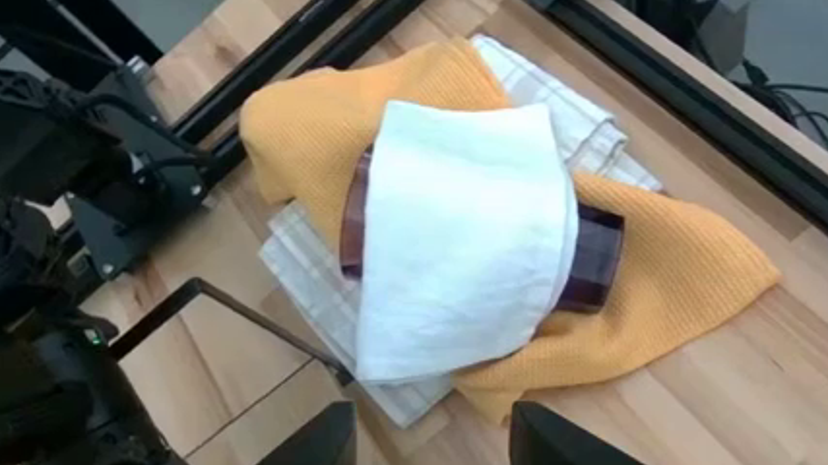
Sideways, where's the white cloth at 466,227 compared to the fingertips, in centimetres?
right: 3.6 centimetres

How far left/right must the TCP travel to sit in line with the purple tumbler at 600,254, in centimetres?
right: 11.3 centimetres

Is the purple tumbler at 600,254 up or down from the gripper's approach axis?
down

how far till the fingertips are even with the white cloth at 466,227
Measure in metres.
0.253 metres

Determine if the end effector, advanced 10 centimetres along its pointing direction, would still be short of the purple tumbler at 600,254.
yes

